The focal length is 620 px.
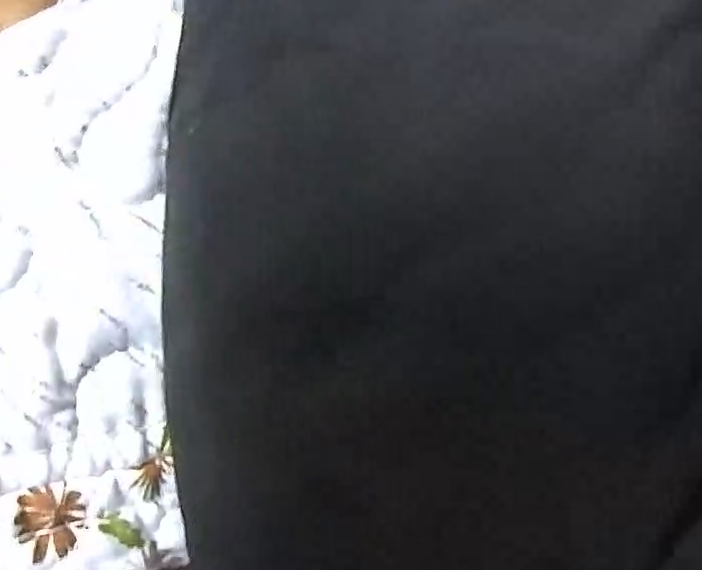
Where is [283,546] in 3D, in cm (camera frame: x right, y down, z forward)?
(-1.2, 4.1, 9.2)

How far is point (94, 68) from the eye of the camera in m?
0.146

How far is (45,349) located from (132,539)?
53mm

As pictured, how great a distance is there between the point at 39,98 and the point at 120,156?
0.092 feet

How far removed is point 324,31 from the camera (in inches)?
3.71

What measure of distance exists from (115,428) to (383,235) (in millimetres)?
97

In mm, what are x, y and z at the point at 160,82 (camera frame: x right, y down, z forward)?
(-54, -54, 155)

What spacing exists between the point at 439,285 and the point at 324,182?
0.074ft

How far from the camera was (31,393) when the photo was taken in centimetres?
13.3

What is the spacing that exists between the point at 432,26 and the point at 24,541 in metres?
0.142

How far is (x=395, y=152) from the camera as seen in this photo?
3.51 inches

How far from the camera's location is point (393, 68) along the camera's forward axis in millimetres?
91

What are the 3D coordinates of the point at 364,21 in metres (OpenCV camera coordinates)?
(0.000, -0.042, 0.093)

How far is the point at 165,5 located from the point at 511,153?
12.0 cm

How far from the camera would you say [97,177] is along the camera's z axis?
14.5 cm

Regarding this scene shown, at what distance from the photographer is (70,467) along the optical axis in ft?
0.454

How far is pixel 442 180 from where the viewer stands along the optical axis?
0.088m

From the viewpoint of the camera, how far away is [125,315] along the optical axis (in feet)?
0.486
